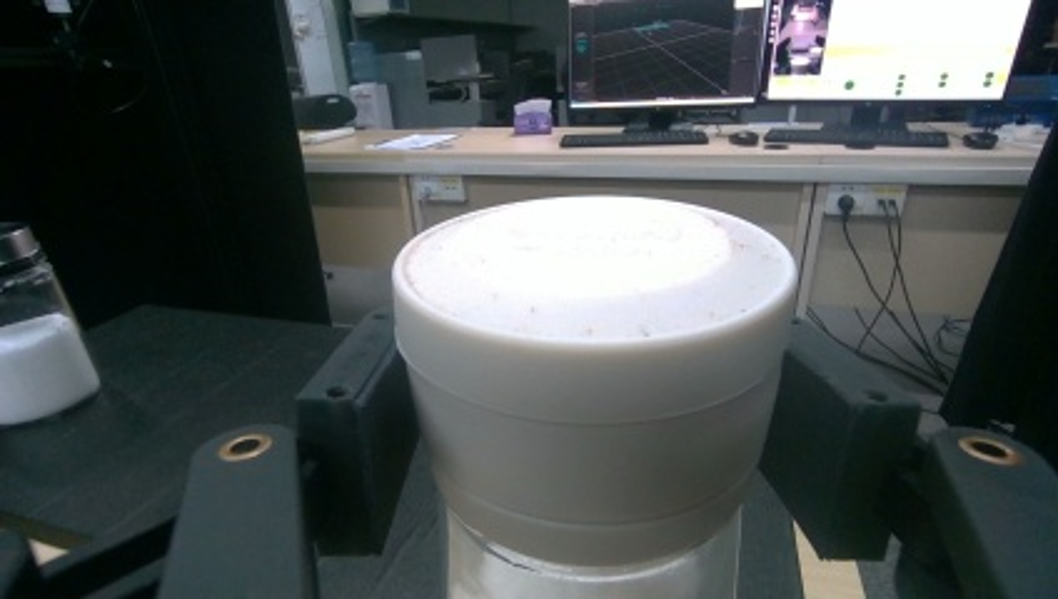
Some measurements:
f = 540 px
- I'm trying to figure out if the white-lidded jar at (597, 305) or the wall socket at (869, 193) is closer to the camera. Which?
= white-lidded jar
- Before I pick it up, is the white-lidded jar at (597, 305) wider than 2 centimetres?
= yes
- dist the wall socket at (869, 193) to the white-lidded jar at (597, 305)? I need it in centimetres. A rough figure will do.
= 153
